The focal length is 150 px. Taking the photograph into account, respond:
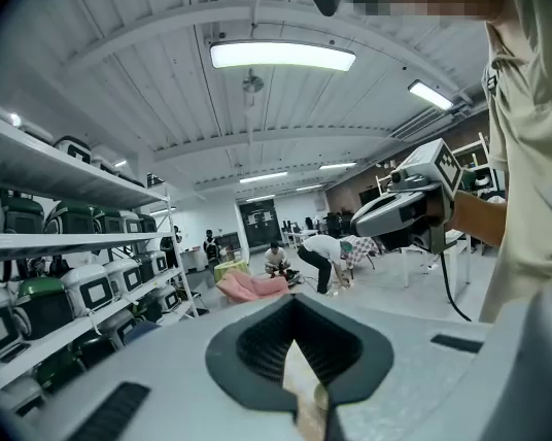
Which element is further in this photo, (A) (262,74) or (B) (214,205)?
(B) (214,205)

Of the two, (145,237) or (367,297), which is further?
(367,297)

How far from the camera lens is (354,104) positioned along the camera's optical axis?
6.711ft

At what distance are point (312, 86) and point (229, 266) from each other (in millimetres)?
3217

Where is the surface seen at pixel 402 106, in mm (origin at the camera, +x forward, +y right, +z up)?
(1988, 2345, 2174)

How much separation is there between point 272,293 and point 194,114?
2.57 metres

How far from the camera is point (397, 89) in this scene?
1.56m

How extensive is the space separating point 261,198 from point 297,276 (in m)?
2.91

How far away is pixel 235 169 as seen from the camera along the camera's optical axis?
4.03m

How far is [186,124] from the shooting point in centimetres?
190.1

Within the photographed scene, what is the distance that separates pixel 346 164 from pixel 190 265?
6092 mm

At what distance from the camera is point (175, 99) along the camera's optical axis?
1.40m

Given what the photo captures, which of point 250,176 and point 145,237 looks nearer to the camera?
point 145,237

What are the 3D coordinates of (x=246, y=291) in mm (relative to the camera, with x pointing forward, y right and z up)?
(1766, -357, -841)

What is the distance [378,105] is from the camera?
2033 millimetres

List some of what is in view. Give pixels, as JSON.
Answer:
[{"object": "thin black cable", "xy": [447, 284]}]

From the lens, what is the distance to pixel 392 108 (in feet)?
6.85

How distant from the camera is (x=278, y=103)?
192.8 cm
